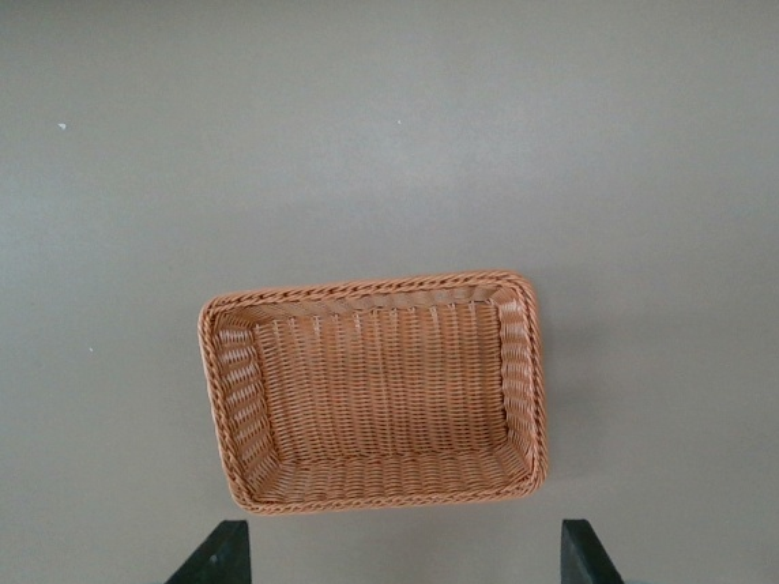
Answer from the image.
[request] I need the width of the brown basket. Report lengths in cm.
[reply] 23.7 cm
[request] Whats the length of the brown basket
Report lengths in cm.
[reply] 33.9 cm
